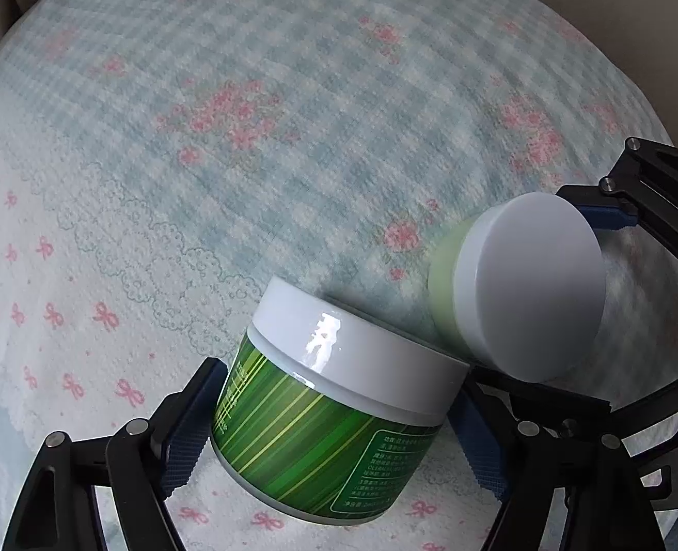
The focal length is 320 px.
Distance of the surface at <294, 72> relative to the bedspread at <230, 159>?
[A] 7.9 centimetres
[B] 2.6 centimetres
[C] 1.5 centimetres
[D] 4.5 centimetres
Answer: D
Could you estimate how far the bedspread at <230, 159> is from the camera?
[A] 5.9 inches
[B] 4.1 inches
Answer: B
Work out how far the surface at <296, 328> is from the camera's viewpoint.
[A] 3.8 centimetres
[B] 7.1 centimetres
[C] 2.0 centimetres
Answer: B
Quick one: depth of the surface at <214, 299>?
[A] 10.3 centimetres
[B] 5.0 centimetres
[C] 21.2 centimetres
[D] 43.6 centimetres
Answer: A
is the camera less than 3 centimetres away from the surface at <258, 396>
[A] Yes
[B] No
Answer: B
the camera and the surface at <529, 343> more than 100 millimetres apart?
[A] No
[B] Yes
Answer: A
